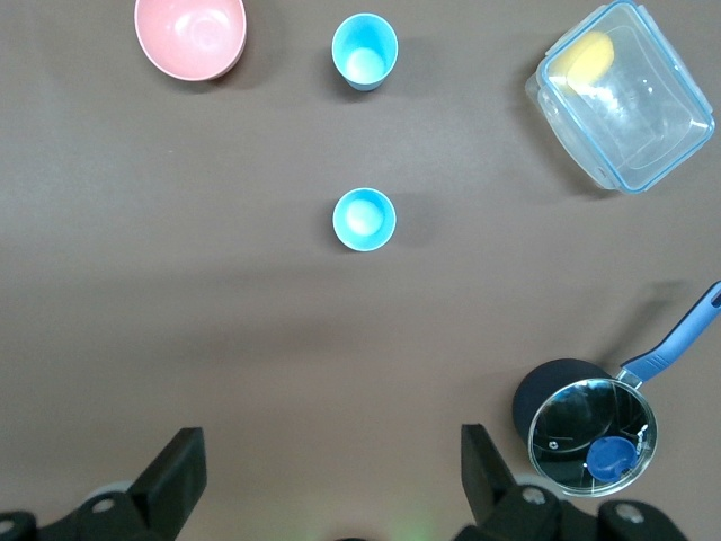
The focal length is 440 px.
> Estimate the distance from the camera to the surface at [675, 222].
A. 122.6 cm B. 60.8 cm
B.
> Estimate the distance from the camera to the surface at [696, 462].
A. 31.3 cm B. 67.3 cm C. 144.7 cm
B.
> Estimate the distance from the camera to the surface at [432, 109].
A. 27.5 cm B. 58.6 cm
B.
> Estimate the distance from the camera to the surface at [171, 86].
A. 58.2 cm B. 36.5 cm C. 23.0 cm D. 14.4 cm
A.
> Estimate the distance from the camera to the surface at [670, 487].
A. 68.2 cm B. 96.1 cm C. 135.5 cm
A.
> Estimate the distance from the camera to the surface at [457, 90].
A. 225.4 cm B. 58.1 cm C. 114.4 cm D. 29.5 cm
B.
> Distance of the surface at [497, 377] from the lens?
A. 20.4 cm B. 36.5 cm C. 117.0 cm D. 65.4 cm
D.
